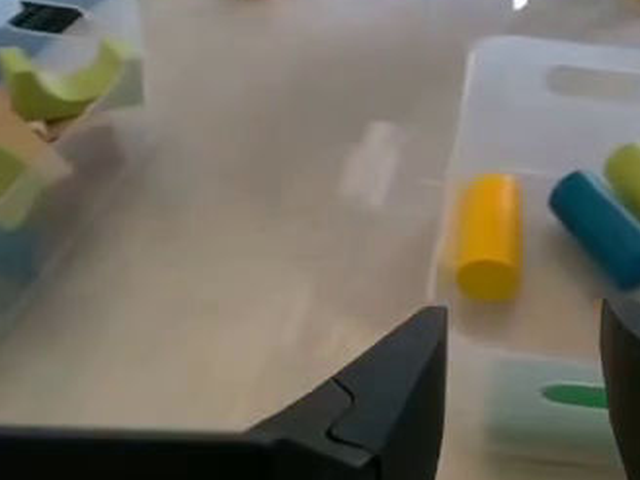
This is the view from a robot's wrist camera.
Operator: For this image, determine the depth of the yellow block at column 488, row 237. No need to be exact.
Robot: From the viewpoint of this photo, the yellow block at column 488, row 237 is 28 centimetres away.
Operator: Quick one: depth of the surface at column 520, row 336? No need to be exact.
Robot: Measured from the camera, the surface at column 520, row 336 is 28 centimetres away.
Operator: Distance of the surface at column 457, row 157 from the lens? No need to be exact.
Robot: From the viewpoint of this photo, the surface at column 457, row 157 is 35 centimetres away.
Operator: Is the surface at column 307, row 4 less than 21 centimetres away from where the picture was taken? Return a boolean.
Robot: false
Operator: How far do you reckon the yellow block at column 488, row 237 is from the surface at column 457, row 157? No need to be exact.
Robot: The Euclidean distance from the yellow block at column 488, row 237 to the surface at column 457, row 157 measures 8 centimetres.
Operator: distance from camera to the surface at column 244, row 61? No need to be exact.
Robot: The camera sees the surface at column 244, row 61 at a depth of 46 centimetres.
